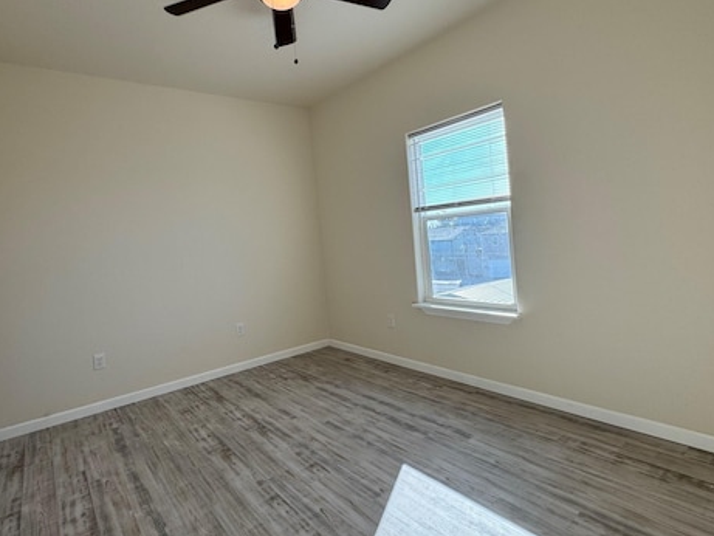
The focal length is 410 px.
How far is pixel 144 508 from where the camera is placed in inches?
81.1

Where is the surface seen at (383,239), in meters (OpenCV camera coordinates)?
(0.24, -0.28, 3.92)

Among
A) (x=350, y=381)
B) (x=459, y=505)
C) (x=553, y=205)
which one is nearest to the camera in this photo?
(x=459, y=505)

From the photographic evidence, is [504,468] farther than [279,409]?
No

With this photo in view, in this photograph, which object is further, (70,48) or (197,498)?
(70,48)

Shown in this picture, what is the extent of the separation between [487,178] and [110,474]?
305cm

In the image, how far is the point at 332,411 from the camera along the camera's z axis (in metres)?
3.04

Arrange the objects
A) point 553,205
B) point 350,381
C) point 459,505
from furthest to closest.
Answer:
1. point 350,381
2. point 553,205
3. point 459,505

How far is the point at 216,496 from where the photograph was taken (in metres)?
2.13

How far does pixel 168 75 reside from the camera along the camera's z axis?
330 cm

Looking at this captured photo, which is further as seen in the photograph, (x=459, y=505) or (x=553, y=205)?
(x=553, y=205)

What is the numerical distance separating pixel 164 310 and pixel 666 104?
3.79 m

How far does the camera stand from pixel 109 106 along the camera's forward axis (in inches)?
129

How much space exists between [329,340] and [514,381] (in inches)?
88.8

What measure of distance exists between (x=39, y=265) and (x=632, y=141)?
4008 mm

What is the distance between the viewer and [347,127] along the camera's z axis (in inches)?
162

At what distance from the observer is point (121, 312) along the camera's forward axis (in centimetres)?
339

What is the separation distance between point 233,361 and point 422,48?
10.8 feet

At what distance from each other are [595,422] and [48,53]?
436cm

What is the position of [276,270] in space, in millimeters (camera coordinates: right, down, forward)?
(-859, 14, 4351)

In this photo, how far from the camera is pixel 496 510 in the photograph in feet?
6.32

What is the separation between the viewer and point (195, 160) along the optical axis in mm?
3753

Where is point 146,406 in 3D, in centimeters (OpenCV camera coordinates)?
(-170, 111, 333)
